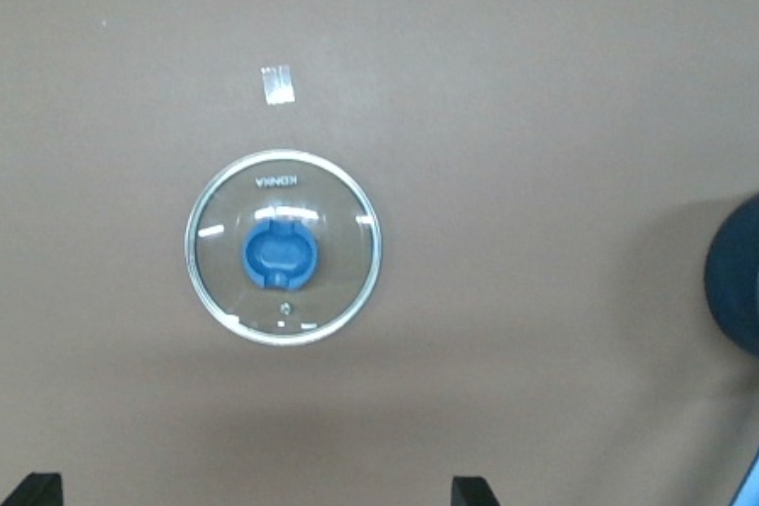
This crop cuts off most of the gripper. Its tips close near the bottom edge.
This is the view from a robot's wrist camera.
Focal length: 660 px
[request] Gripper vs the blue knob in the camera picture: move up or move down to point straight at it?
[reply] Shift up.
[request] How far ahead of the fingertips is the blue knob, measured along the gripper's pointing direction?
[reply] 38.4 cm.
